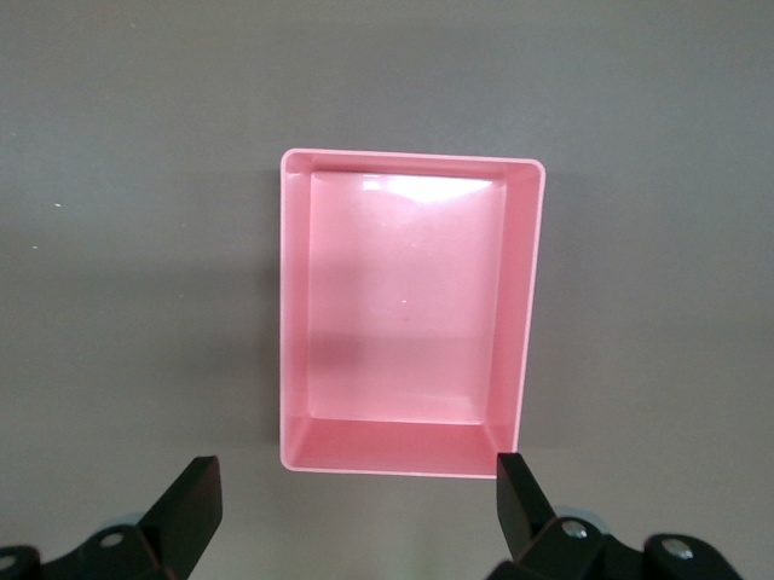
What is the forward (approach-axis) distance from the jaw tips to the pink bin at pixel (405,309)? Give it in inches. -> about 15.2 in
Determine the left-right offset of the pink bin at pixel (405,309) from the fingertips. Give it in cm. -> right by 3.3 cm
